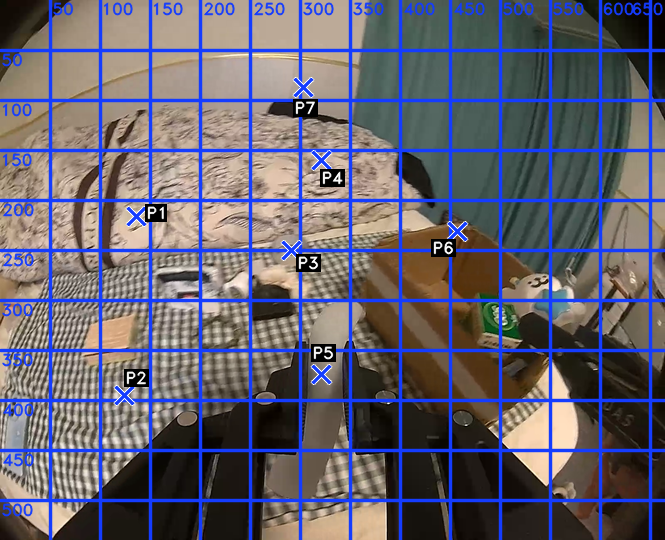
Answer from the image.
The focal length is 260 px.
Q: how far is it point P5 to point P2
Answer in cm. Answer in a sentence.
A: As the crow flies, point P5 to point P2 is 34.1 cm.
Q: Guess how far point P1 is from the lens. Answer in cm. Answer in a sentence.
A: In camera coordinates, point P1 has a depth of 45.1 cm.
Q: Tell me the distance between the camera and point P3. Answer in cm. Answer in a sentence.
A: Point P3 has a depth from the camera of 55.3 cm.
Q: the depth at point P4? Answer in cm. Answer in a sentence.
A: Judging by eye, point P4 is 65.6 cm from the camera.
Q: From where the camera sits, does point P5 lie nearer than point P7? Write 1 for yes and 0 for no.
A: 1
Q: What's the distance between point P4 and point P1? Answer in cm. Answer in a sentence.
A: The estimated distance from point P1 to point P4 is 49.8 cm.
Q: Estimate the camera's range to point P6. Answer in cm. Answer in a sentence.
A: The estimated depth of point P6 from the camera is 41.3 cm.
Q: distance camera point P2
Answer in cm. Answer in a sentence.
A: Along the camera's viewing axis, point P2 is 26.3 cm out.
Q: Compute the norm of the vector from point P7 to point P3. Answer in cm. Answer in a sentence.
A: The real-world distance between point P7 and point P3 is approximately 97.6 cm.
